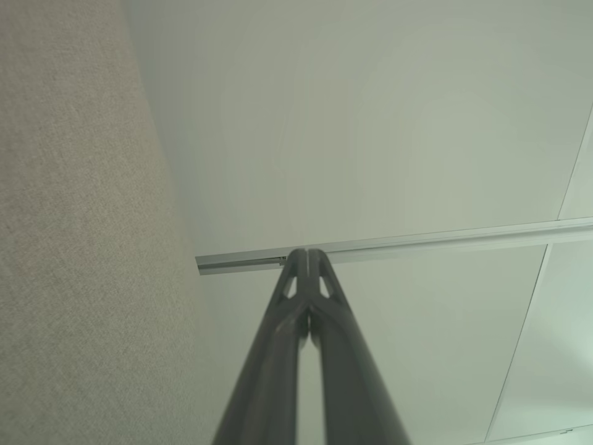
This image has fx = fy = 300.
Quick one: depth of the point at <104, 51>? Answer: Roughly 29.6 centimeters.
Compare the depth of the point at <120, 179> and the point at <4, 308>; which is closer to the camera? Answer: That's the point at <4, 308>.
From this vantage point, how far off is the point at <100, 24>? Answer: I'd estimate 29.5 centimeters.
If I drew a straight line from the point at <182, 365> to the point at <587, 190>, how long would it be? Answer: That's roughly 110.0 centimeters.
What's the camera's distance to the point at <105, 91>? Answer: I'd say 28.5 centimeters.
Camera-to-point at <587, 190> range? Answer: 79.3 centimeters from the camera.
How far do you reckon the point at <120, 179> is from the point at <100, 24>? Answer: Roughly 15.2 centimeters in a straight line.
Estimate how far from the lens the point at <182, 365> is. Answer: It's 35.5 centimeters away.
